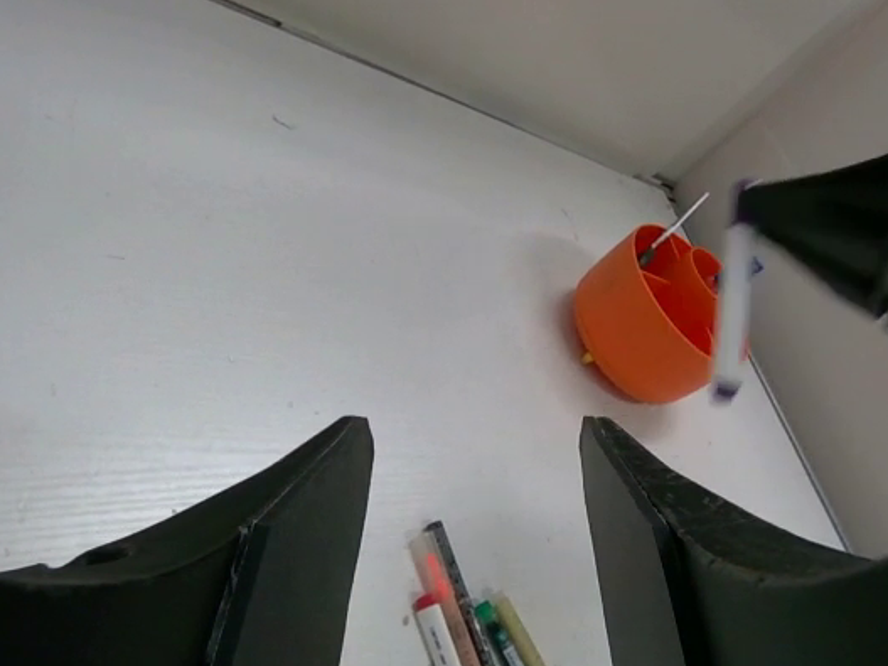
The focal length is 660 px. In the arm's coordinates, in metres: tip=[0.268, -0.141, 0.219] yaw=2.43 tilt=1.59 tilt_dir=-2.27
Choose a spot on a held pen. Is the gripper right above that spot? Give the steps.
Held pen: pixel (732, 314)
Where the gripper would land: (187, 658)
Error right in the image: about 0.157 m
Error up in the image: about 0.135 m
Image right, in the arm's axes = (cos(yaw), sin(yaw)) = (cos(2.43), sin(2.43)) = (-0.757, 0.653)
Image up, in the arm's axes = (-sin(yaw), cos(yaw)) = (-0.653, -0.757)
Move = error right * image right + error up * image up = 0.157 * (-0.757, 0.653) + 0.135 * (-0.653, -0.757) = (-0.207, 0.000) m
New position = tip + move = (0.268, -0.141) + (-0.207, 0.000) = (0.061, -0.141) m
Length of the move = sqrt((-0.207)^2 + 0.000^2) = 0.207 m
Lined up (within 0.02 m)? 0.207 >= 0.02, so no
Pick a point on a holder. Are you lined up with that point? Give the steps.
Holder: pixel (647, 317)
Where the gripper would land: (187, 658)
Error right in the image: about 0.253 m
Error up in the image: about 0.279 m
Image right, in the arm's axes = (cos(yaw), sin(yaw)) = (cos(2.43), sin(2.43)) = (-0.757, 0.653)
Image up, in the arm's axes = (-sin(yaw), cos(yaw)) = (-0.653, -0.757)
Move = error right * image right + error up * image up = 0.253 * (-0.757, 0.653) + 0.279 * (-0.653, -0.757) = (-0.374, -0.046) m
New position = tip + move = (0.268, -0.141) + (-0.374, -0.046) = (-0.106, -0.187) m
Length of the move = sqrt((-0.374)^2 + (-0.046)^2) = 0.377 m
Lined up (within 0.02 m)? 0.377 >= 0.02, so no
